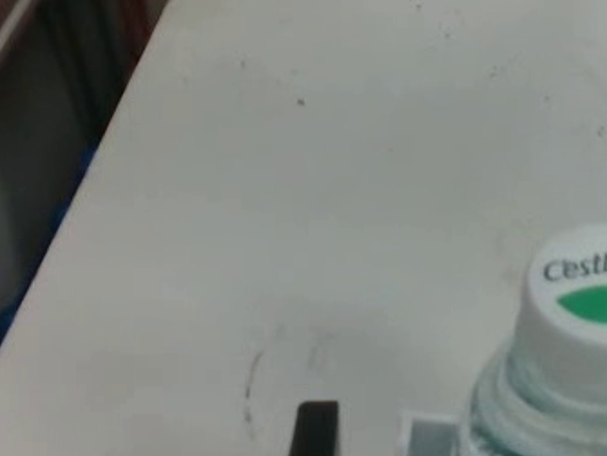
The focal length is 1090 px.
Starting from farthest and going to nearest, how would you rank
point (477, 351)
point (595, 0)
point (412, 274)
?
point (595, 0), point (412, 274), point (477, 351)

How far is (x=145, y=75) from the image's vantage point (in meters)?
0.563

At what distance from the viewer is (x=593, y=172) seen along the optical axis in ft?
1.614

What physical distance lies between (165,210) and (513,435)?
0.286m

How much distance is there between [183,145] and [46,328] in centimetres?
11.5

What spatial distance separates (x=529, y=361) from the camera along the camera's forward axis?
0.228 meters

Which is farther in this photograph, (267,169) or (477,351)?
(267,169)

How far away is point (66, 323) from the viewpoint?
1.514 ft

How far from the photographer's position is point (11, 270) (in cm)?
92.6

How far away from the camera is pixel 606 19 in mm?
564

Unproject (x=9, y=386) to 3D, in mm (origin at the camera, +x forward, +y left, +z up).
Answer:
(442, 114, -62)

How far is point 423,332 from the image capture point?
0.441 meters

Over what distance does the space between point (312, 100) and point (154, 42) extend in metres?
0.096

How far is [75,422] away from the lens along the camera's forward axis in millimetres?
429

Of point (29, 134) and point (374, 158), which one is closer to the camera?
point (374, 158)

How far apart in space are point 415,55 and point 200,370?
21.1 centimetres

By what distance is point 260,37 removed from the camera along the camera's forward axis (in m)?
0.577

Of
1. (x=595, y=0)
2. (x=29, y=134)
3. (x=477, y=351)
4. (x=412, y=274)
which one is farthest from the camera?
(x=29, y=134)

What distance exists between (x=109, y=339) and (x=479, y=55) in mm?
236

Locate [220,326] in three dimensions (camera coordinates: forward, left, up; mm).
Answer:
(453, 34, -41)

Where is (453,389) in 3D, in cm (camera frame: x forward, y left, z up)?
(42.2, -5.8, -6.3)

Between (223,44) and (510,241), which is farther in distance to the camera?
(223,44)

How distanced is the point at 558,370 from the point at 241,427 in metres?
0.217
